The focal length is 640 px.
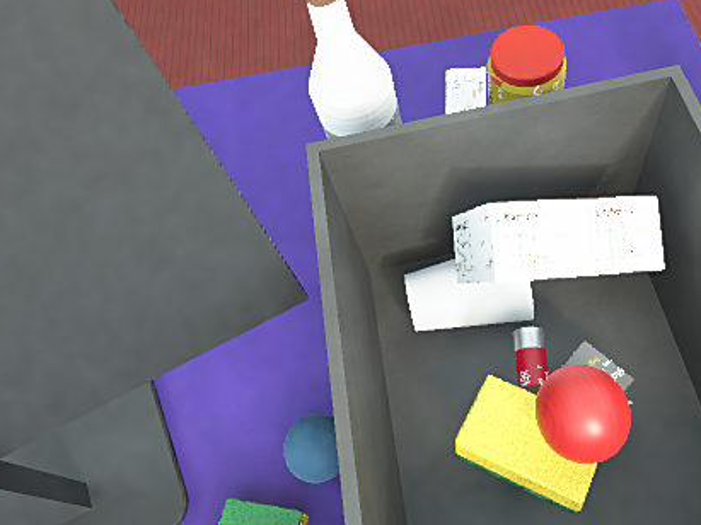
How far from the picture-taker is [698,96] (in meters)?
0.71

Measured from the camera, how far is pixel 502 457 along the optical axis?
1.579 ft

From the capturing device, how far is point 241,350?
685 millimetres

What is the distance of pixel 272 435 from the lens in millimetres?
638

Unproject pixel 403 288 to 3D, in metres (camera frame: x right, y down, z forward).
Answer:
(0.056, 0.027, 0.674)

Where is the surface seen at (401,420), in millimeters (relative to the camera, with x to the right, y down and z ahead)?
(49, 149, 613)

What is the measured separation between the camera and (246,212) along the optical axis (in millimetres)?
422

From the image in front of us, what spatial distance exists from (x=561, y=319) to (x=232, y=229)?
1.159 feet

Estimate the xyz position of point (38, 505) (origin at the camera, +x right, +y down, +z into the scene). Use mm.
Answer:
(-258, 202, 578)

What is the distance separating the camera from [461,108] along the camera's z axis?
0.72 m

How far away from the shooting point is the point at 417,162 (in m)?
0.53

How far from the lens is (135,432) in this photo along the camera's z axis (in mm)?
659

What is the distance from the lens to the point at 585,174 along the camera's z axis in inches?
22.59

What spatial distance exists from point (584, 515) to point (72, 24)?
52.0 cm

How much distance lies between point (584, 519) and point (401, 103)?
507 mm
